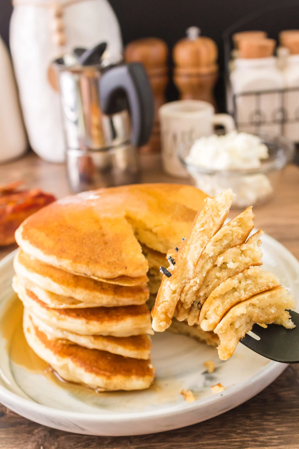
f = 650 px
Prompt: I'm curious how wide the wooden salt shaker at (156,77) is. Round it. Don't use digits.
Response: Six centimetres.

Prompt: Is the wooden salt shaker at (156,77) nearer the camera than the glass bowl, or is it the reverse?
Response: The glass bowl.

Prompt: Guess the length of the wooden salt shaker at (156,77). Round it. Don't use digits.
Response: Fifteen centimetres.

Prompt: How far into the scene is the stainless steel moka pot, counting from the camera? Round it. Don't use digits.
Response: Seventy-three centimetres.

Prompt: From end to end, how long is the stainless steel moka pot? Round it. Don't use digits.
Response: Sixteen centimetres.

